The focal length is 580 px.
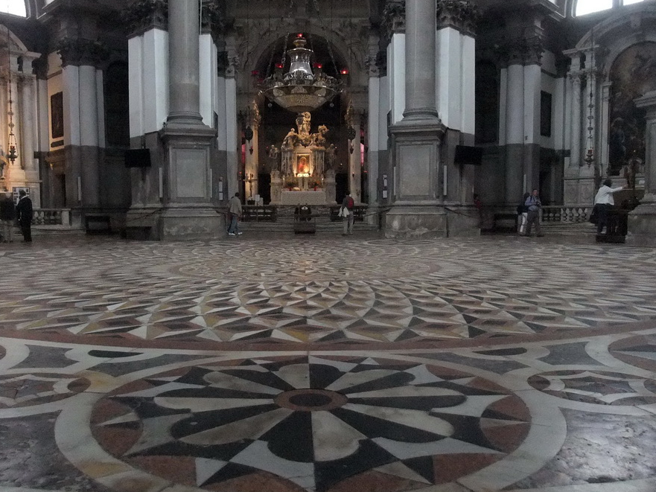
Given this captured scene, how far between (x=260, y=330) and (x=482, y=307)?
204 cm

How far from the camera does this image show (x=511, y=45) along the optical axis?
22294 mm

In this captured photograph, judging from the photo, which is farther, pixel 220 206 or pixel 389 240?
pixel 220 206

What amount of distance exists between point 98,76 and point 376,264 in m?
18.4

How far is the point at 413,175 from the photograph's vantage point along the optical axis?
16413 millimetres

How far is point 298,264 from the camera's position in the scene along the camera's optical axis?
28.6ft

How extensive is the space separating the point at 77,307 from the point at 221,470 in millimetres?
3589

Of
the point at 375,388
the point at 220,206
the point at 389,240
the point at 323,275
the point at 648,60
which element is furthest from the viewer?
the point at 648,60

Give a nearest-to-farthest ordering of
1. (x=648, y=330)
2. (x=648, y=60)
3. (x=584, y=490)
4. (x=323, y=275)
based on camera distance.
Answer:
(x=584, y=490)
(x=648, y=330)
(x=323, y=275)
(x=648, y=60)

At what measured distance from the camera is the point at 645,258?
9.56m

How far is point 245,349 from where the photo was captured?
346 centimetres

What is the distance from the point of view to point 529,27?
2228 cm

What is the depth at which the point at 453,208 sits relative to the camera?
54.5 ft

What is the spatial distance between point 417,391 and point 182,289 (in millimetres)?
3908

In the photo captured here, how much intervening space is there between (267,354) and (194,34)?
1488 cm

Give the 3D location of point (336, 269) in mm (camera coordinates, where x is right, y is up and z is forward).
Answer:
(122, -323, 8026)

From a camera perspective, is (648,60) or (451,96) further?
(648,60)

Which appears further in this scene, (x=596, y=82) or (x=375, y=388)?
(x=596, y=82)

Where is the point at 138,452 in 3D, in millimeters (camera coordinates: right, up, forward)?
(-654, -713, 1957)

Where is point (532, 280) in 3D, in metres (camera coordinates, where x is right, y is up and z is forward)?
(2.35, -0.41, 6.71)

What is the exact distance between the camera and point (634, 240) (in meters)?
12.6

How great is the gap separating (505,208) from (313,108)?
8.41 metres

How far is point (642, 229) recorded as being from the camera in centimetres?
1248
